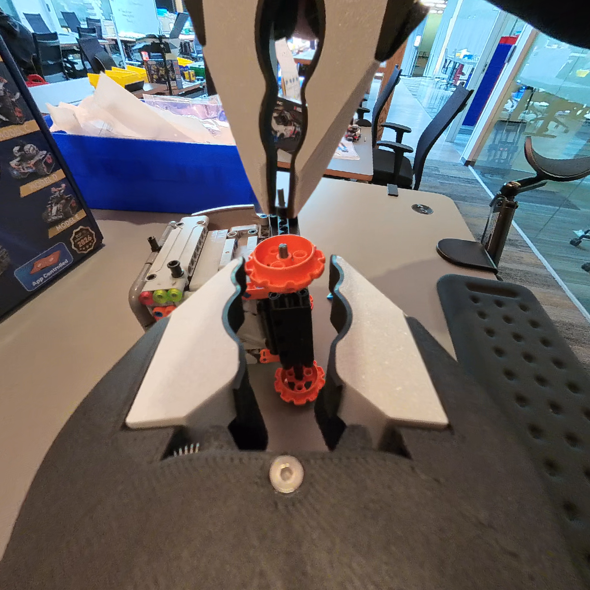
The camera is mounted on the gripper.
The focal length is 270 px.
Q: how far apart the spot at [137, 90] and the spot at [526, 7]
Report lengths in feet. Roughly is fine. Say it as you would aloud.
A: Nine feet
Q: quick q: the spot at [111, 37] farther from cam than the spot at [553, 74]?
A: Yes
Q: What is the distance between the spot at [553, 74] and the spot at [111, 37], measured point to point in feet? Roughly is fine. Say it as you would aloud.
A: Twenty-one feet
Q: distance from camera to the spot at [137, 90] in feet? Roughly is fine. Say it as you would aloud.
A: Seven feet
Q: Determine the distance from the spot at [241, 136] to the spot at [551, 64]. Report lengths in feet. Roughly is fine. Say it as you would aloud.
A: Sixteen feet
